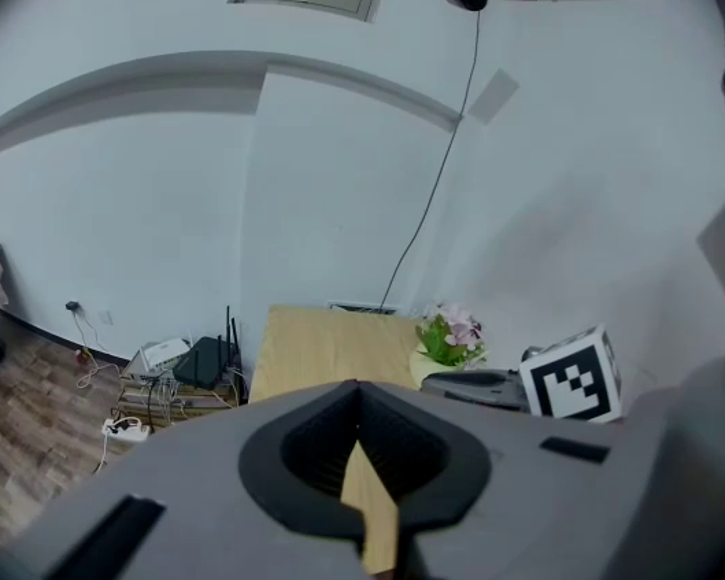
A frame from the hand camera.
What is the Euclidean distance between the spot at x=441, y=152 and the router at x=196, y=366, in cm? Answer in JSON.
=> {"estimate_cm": 123}
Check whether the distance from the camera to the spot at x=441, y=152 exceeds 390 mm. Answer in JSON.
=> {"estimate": true}
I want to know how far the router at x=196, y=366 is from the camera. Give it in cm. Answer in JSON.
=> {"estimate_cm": 64}
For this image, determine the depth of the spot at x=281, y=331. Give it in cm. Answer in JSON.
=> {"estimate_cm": 51}
